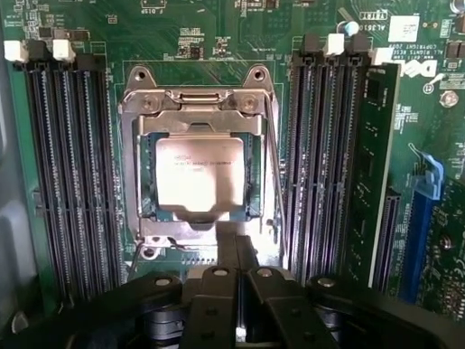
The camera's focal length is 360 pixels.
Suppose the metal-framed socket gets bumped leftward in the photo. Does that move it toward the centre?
no

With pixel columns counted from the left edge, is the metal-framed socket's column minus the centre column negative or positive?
negative

